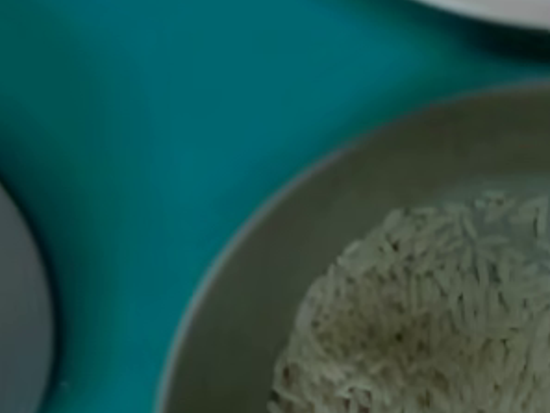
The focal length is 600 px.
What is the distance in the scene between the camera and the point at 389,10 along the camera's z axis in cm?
12.8

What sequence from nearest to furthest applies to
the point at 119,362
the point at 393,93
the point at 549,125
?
the point at 549,125, the point at 393,93, the point at 119,362

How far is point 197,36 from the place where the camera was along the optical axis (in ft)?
0.46

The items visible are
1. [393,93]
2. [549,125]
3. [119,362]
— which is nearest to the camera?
[549,125]

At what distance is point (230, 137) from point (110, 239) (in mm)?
40

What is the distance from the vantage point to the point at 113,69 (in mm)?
148

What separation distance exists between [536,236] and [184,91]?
83 millimetres

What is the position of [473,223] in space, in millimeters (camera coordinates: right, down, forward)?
(39, 3, 115)

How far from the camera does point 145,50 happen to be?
14.5 centimetres

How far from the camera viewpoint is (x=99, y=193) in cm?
15.0

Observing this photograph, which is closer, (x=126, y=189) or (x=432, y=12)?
(x=432, y=12)

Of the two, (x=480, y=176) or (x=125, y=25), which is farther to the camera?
(x=125, y=25)

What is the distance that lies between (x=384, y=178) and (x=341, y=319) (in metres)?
0.03

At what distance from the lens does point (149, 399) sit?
149 millimetres

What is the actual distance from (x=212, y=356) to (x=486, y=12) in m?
0.08

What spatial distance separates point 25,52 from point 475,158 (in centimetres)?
11.2

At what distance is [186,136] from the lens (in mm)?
143

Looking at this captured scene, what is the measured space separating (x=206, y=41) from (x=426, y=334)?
8.1 cm

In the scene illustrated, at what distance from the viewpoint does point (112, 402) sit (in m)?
0.15

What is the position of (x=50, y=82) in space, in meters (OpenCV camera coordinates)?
(-0.055, -0.030, 0.153)

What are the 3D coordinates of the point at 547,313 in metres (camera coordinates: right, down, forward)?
(0.053, 0.021, 0.113)

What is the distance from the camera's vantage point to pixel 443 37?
0.12m
